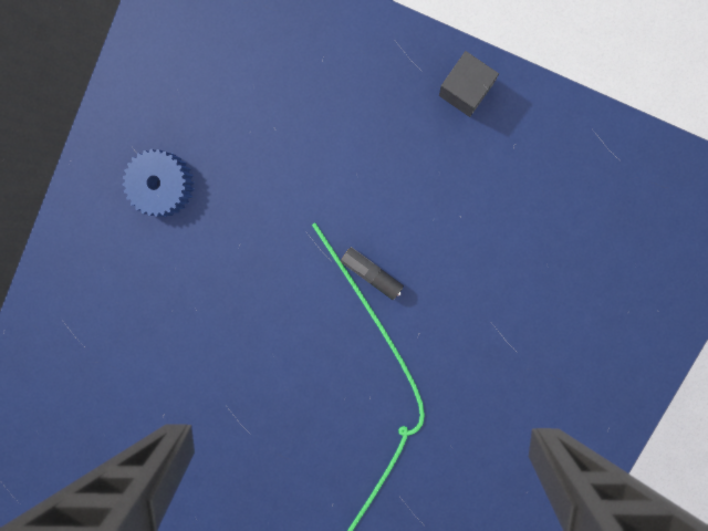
For this image, determine the depth of the gear at (148, 177). Give it in centimetres. Round it. Leave out the unit.
38
Q: distance between the block at (468, 83) and the gear at (148, 177)? Give it in centimetres. Round it. Leave out the unit.
25
Can you tell how far the block at (468, 83) is from the camera? Give it in centimetres. Round it. Leave out the unit.
34
From where the camera stands, is the point at (691, 440) or the battery at (372, 273) closer?
battery at (372, 273)
distance from camera to the point at (241, 518)? Give it in centimetres. Round it. Leave out the unit.
41
please estimate depth for the point at (256, 319)
Give it in centimetres. Round it. Leave out the unit.
40
please estimate depth for the point at (485, 406)
Give it in centimetres. Round it. Leave out the unit.
38
